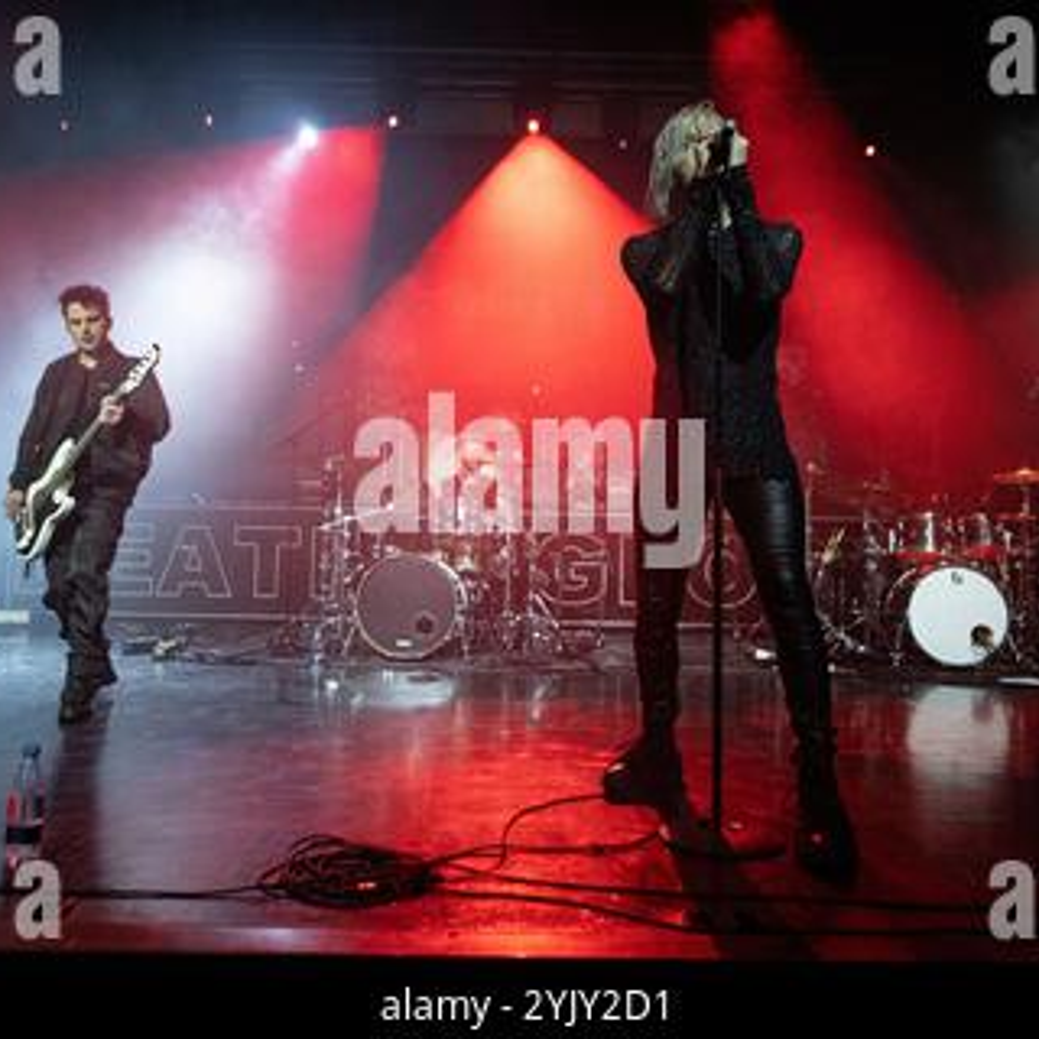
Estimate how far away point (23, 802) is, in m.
2.816
